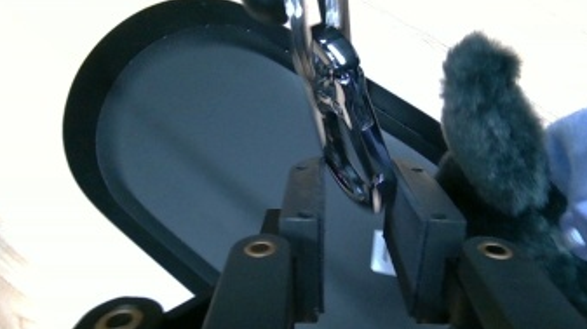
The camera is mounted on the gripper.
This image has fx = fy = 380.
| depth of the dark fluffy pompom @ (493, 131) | 8.1 centimeters |
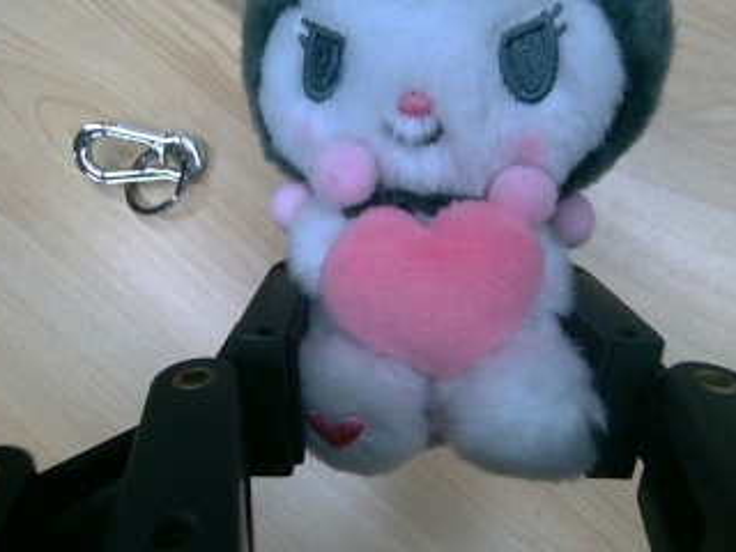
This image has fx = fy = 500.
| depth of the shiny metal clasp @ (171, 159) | 19.7 centimeters |
